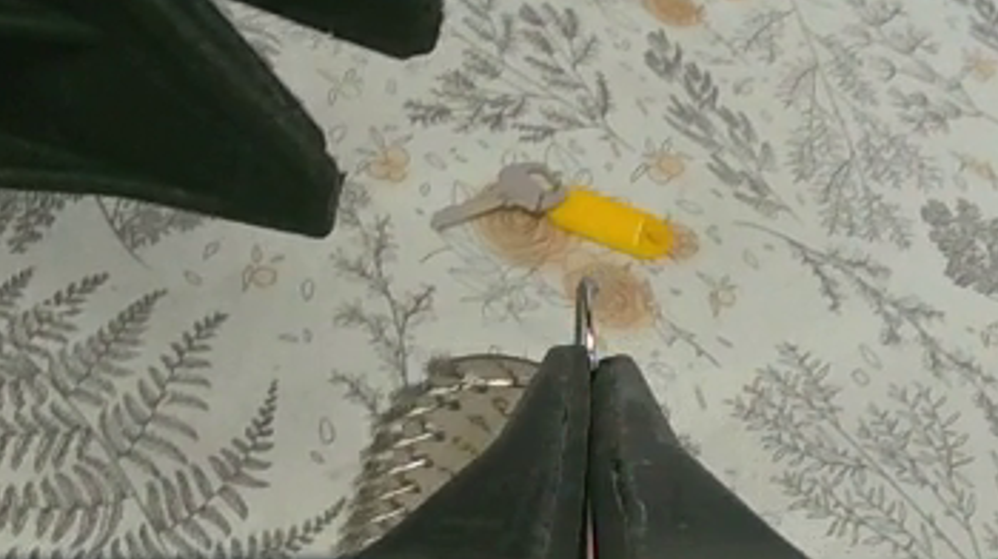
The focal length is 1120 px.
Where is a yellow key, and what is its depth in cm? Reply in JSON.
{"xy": [583, 215], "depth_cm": 39.9}
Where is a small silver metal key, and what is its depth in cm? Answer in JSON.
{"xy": [534, 189], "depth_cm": 39.8}
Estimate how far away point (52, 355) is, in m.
0.313
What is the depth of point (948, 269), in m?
0.440
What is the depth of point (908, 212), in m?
0.456
